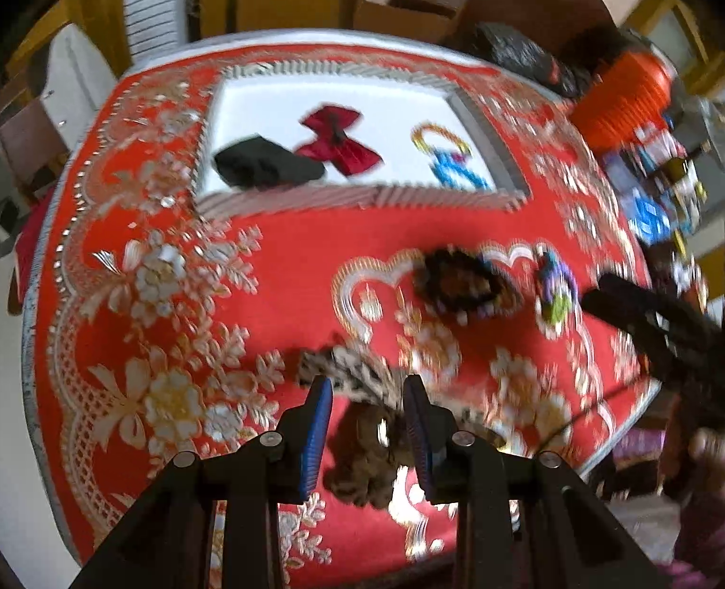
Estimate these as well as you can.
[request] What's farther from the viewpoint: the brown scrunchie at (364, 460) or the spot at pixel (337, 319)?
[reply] The spot at pixel (337, 319).
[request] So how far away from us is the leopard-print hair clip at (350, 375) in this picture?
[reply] ~178 mm.
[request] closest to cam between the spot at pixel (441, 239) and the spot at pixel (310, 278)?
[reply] The spot at pixel (310, 278).
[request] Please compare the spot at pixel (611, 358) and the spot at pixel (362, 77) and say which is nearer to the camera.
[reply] The spot at pixel (611, 358).
